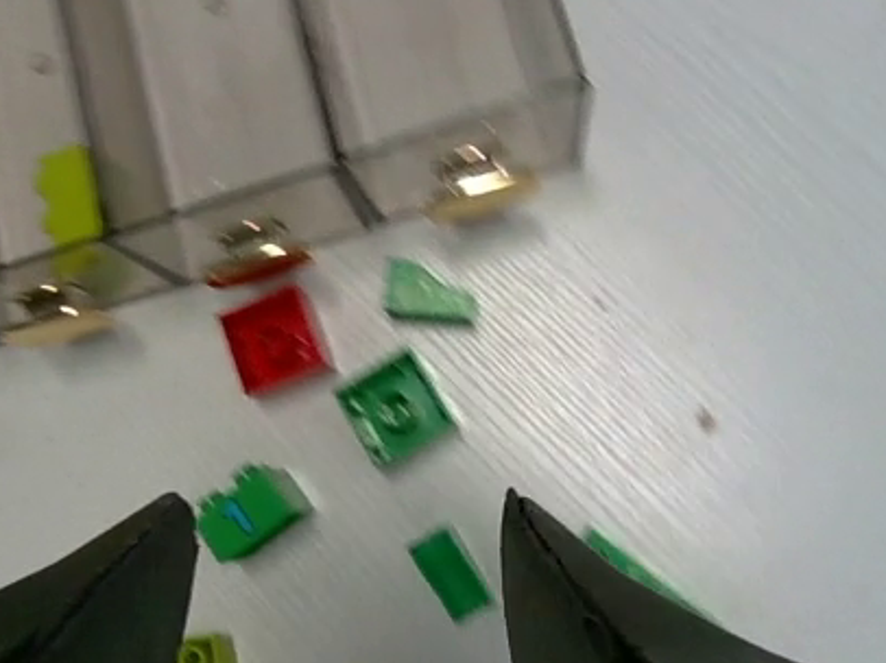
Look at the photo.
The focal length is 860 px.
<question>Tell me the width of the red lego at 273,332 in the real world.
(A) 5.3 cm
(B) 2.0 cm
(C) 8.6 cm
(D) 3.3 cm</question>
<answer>D</answer>
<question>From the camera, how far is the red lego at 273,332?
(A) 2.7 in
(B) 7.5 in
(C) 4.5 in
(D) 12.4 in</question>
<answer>D</answer>
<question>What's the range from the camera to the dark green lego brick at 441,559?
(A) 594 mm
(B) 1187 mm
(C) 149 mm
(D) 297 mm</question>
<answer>D</answer>
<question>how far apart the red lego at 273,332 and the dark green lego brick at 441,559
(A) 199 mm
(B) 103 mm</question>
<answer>B</answer>
